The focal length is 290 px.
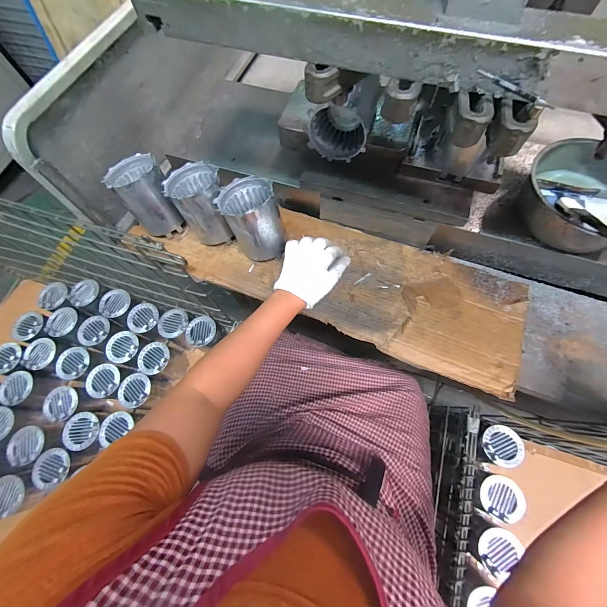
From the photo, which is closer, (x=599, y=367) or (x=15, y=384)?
(x=599, y=367)

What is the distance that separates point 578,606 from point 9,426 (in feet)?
3.654

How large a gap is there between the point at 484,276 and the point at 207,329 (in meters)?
0.656

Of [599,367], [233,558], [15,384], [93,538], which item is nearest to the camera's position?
[93,538]

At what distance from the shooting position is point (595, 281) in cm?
51.1

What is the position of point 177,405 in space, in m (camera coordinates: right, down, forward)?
(-0.148, 0.120, 0.344)

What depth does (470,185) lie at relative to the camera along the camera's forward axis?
480 mm

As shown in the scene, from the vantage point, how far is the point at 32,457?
695 millimetres

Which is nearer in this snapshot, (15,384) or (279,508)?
(279,508)

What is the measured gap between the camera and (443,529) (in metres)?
0.701

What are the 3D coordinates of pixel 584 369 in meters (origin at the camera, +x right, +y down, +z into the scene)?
(0.440, 0.103, 0.459)

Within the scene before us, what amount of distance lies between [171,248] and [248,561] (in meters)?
0.509

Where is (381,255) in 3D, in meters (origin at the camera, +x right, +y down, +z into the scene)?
(0.147, -0.089, 0.547)

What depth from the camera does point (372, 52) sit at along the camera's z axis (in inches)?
10.33

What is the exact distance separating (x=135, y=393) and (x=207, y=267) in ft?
1.462

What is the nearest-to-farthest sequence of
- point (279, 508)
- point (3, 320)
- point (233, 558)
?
point (233, 558)
point (279, 508)
point (3, 320)

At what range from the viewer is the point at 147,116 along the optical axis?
1.981ft

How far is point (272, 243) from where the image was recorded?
0.511 m

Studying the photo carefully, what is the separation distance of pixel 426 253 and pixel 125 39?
2.125 feet

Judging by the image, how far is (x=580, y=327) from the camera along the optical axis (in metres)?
0.488

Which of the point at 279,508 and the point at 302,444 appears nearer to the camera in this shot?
the point at 279,508

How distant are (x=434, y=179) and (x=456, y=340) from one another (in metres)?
0.270

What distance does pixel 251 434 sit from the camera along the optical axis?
534 millimetres
